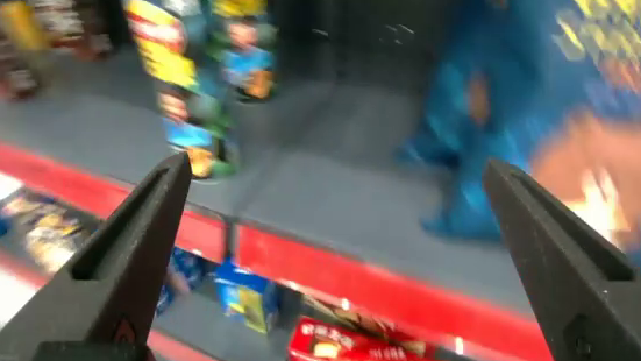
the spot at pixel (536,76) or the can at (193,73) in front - The spot at pixel (536,76).
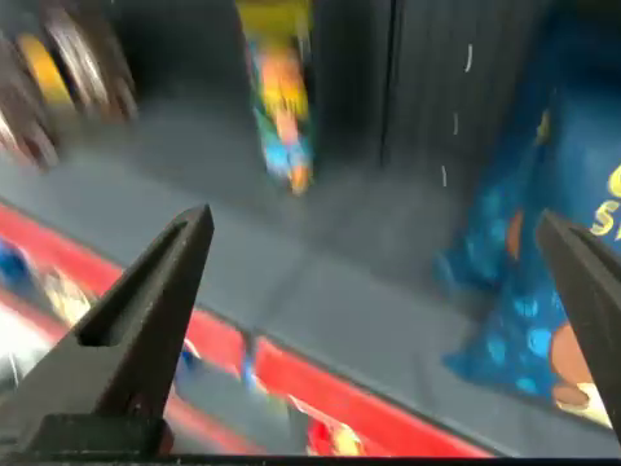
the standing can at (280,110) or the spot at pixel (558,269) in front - The spot at pixel (558,269).
